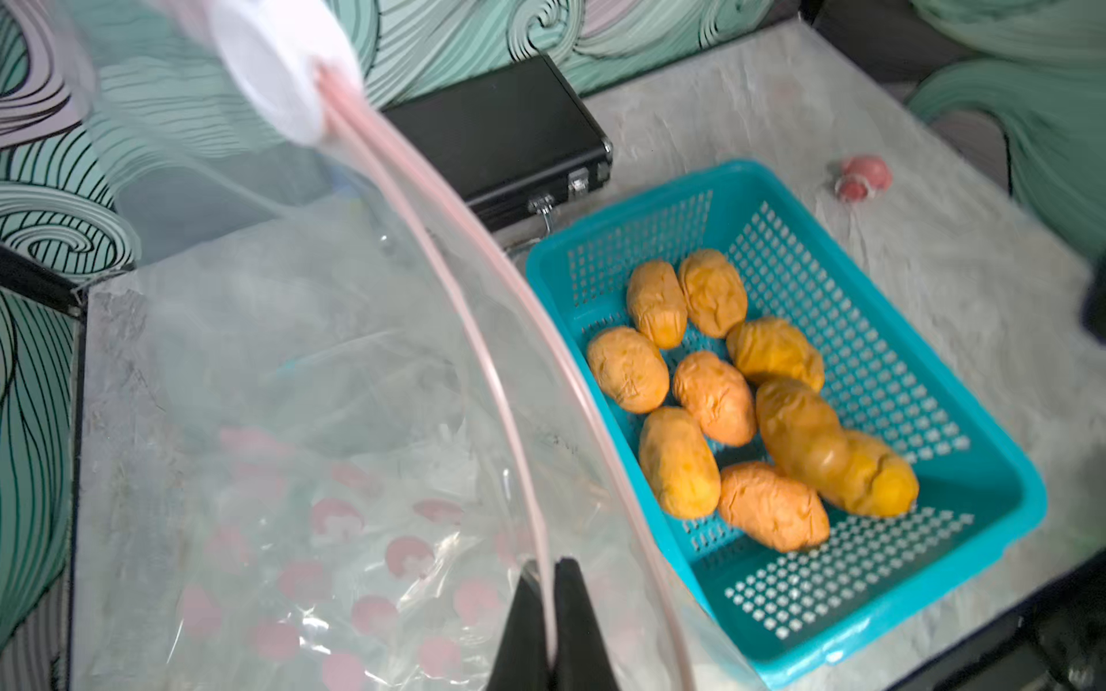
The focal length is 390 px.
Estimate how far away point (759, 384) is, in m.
0.377
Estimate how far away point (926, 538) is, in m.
0.279
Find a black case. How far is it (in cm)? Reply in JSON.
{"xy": [508, 135], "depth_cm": 48.6}
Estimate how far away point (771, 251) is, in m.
0.402
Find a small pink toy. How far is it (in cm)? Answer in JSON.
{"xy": [866, 174], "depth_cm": 48.4}
